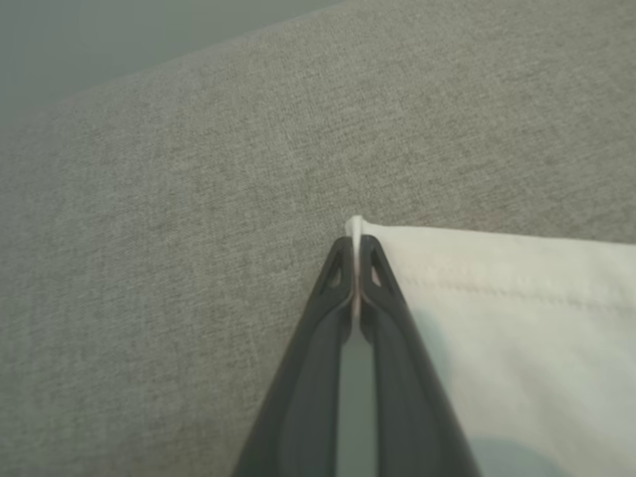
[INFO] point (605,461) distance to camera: 6.6 centimeters.
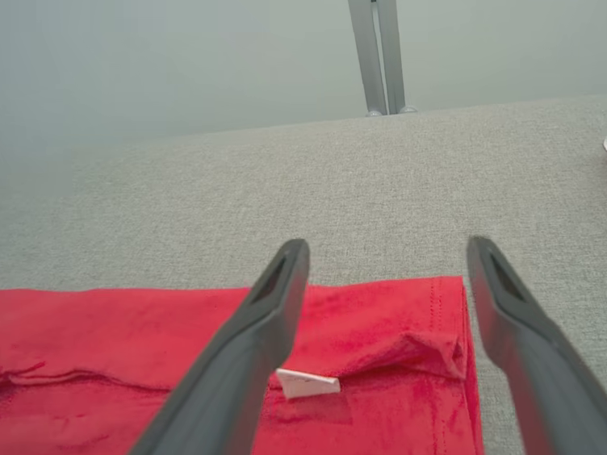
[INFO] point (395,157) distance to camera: 35.6 centimeters.
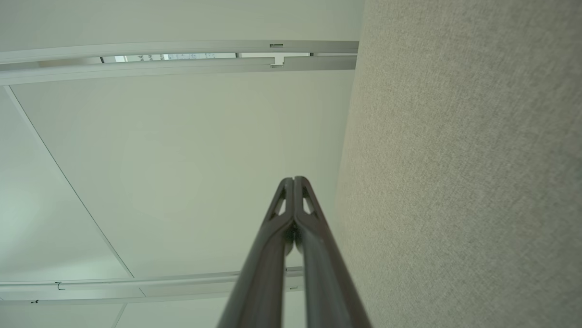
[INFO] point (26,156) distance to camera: 74.0 centimeters.
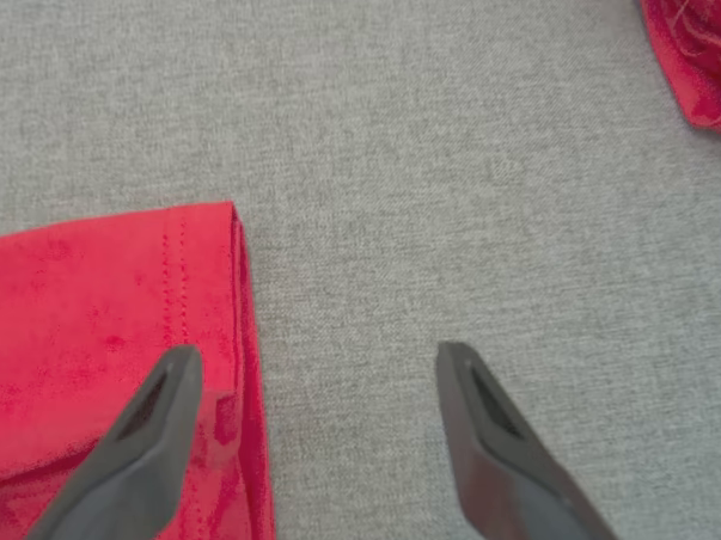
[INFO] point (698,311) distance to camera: 17.1 centimeters.
